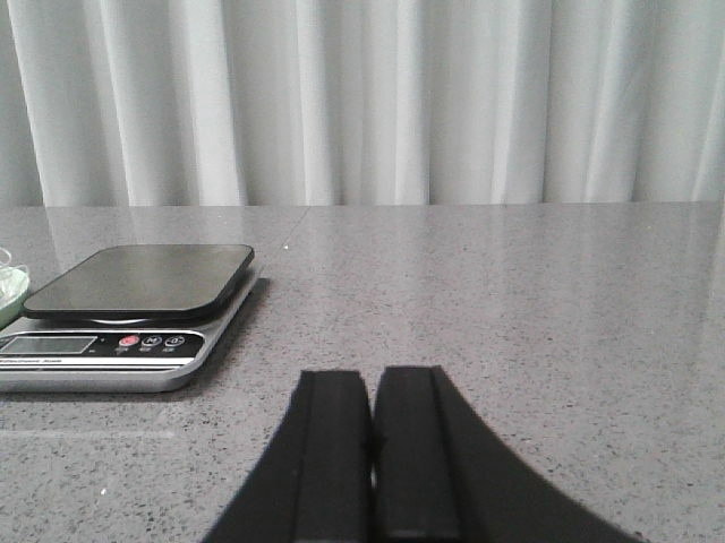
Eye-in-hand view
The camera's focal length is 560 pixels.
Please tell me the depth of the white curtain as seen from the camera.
79 cm.

